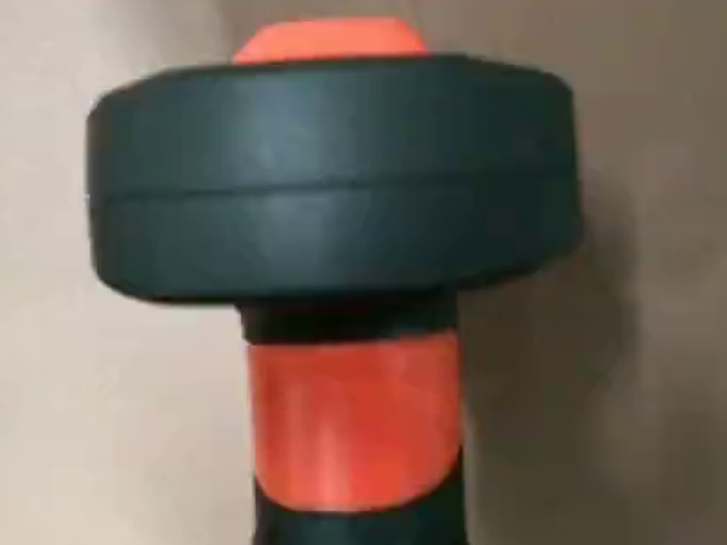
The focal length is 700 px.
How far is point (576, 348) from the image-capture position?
0.211 m

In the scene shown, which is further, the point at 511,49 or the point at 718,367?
the point at 718,367

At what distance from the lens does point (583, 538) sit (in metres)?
0.250

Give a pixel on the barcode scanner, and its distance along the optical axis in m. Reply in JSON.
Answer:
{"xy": [335, 187], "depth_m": 0.074}

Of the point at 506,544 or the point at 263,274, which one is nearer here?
the point at 263,274

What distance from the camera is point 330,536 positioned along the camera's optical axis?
0.097 meters

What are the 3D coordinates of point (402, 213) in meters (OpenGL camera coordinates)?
(0.004, 0.006, -0.075)

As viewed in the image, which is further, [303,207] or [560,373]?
[560,373]

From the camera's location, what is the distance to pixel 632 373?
0.214 metres

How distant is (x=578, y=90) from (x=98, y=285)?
0.472 feet

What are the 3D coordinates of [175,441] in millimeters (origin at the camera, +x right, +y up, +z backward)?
(-62, -56, -236)

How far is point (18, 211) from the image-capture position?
0.653 feet

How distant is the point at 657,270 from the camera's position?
0.645ft

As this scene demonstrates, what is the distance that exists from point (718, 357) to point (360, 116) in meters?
0.181

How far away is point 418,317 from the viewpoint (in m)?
0.096

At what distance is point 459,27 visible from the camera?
16.9 cm

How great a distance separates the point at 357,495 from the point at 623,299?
13.4 centimetres
